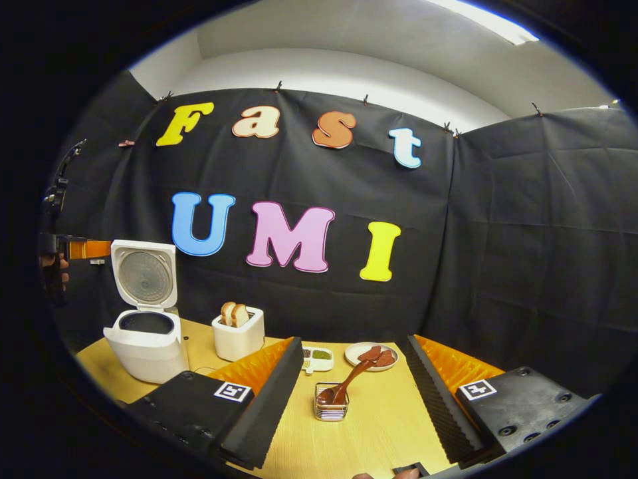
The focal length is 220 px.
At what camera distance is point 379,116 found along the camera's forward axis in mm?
1026

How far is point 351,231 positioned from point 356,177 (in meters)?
0.300

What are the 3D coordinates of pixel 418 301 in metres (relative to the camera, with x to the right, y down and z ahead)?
(0.501, 0.361, 0.966)

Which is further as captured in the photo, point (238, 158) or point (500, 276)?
point (238, 158)

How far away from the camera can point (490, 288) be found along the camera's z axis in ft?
2.225

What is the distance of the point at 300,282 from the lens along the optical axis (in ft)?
3.019

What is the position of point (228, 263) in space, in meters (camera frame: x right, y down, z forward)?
(-0.408, 0.118, 0.892)

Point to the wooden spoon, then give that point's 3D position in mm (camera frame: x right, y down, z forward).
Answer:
(339,391), at (28, 398, 373)

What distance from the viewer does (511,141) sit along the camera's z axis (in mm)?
643

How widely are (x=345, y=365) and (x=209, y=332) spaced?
0.571 meters

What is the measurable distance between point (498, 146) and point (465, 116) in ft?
3.057

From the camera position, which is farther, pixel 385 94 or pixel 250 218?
pixel 385 94

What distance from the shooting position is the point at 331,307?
0.927 metres

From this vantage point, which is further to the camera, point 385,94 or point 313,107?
point 385,94

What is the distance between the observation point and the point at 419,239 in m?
0.986

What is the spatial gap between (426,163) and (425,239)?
1.666 feet

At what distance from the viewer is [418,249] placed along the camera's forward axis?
98.2 centimetres

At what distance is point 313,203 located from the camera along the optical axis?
943 millimetres
